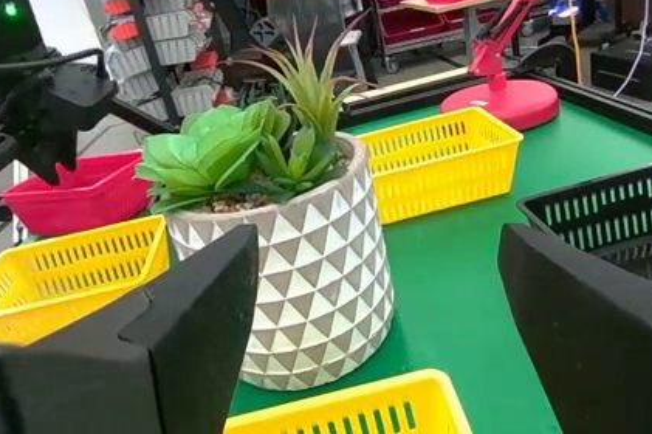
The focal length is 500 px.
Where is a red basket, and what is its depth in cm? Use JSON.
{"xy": [99, 196], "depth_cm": 59.8}
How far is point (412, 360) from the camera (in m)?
0.316
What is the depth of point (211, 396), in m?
0.076
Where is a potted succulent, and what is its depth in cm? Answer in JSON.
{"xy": [257, 165], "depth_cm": 28.9}
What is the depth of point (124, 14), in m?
2.790
